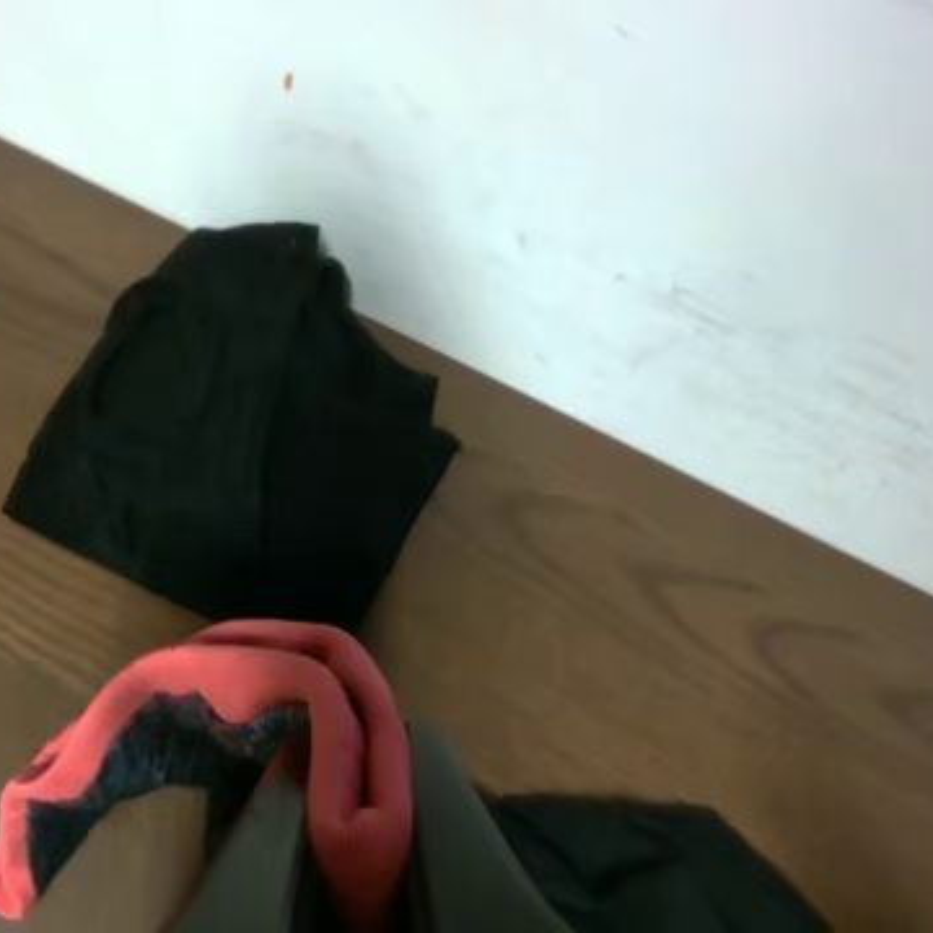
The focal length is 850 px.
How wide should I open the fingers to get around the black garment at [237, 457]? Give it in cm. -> The black garment at [237, 457]: about 23.1 cm.
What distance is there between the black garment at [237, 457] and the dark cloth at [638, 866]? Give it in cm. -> They're about 34.5 cm apart.
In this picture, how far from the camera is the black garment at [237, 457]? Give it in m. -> 0.500 m, roughly.
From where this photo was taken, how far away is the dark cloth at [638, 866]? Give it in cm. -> About 50.4 cm.
